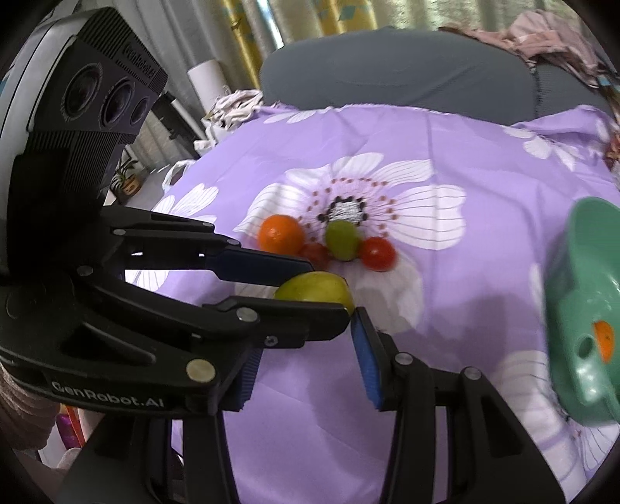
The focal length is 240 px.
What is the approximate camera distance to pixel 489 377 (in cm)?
10.4

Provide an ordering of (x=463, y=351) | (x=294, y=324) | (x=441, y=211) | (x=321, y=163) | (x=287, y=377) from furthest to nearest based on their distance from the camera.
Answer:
(x=321, y=163), (x=441, y=211), (x=287, y=377), (x=463, y=351), (x=294, y=324)

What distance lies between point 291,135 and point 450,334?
0.420 m

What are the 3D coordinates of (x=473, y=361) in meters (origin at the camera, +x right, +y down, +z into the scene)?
(0.107, 0.071, 0.118)

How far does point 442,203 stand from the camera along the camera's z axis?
19.6 centimetres

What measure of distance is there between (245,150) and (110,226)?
1.313ft

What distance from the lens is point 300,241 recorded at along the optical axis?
21.5 cm

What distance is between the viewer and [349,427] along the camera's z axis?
0.118 m

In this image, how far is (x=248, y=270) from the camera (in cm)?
12.3

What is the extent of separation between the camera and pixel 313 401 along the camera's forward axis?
138mm

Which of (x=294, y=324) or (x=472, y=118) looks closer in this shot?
(x=294, y=324)

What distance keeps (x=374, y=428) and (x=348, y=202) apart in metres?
0.204

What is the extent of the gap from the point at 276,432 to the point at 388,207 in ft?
0.694

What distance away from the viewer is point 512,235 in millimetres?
152

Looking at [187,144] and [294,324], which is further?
[187,144]

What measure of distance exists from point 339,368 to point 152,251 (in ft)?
0.459

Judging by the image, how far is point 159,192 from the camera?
1507 millimetres

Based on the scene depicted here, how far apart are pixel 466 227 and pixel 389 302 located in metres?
0.098

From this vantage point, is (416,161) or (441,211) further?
(416,161)

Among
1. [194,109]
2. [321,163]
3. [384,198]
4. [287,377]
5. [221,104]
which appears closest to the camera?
[287,377]

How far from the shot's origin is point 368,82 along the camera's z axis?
0.454 m

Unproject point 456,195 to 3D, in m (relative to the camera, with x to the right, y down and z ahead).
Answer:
(0.139, -0.056, 0.194)

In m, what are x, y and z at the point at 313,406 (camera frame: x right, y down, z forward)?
(0.001, 0.101, 0.134)
